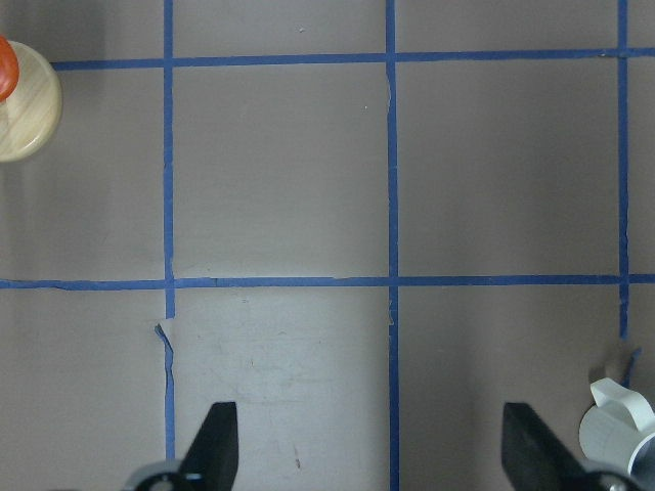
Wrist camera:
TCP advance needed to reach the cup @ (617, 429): 0.262 meters.
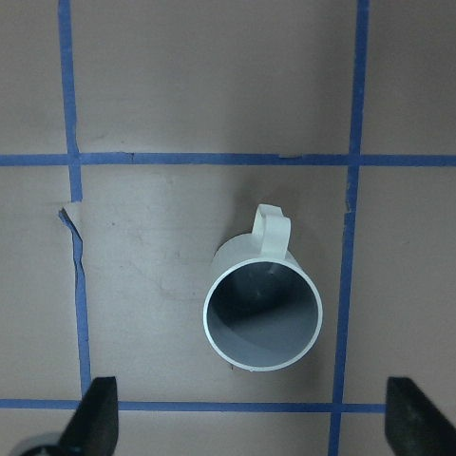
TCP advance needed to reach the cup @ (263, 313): 0.227 meters.
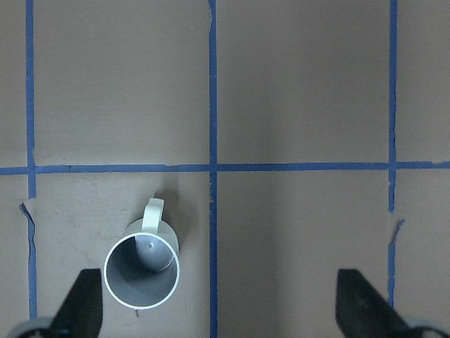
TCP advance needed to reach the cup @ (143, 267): 0.332 meters.
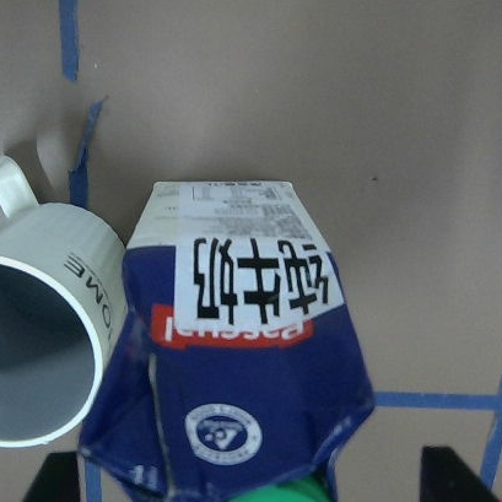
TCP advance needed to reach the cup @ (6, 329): 0.132 meters.
